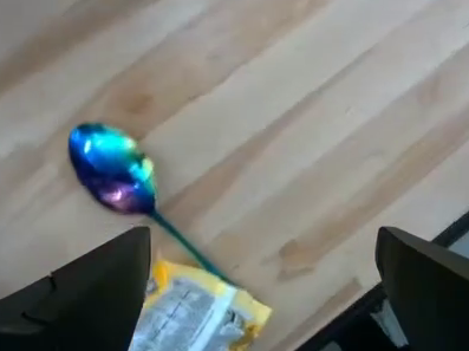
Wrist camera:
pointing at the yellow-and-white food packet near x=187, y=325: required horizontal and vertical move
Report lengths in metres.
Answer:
left: 0.041; down: 0.132
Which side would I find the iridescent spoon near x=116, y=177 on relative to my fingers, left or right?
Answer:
left
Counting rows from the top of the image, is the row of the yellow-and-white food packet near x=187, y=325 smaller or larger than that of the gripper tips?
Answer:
larger
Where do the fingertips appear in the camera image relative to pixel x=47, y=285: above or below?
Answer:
above
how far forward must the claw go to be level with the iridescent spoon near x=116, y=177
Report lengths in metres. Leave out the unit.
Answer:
0.126
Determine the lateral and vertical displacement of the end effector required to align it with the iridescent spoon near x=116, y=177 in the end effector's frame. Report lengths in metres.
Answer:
left: 0.082; down: 0.028
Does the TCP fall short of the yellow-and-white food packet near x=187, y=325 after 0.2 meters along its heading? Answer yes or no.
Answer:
no
